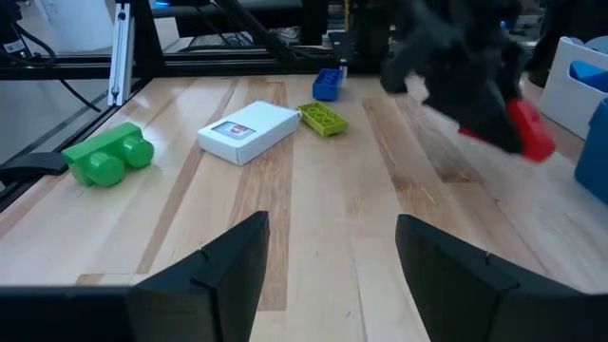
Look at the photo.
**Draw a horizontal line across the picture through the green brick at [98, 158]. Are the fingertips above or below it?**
Below

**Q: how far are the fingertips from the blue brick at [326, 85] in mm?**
318 millimetres

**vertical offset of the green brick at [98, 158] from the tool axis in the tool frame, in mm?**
Down by 24 millimetres

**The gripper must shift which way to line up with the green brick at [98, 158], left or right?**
Left

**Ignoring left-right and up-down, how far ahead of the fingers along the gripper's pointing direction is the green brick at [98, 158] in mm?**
151 millimetres

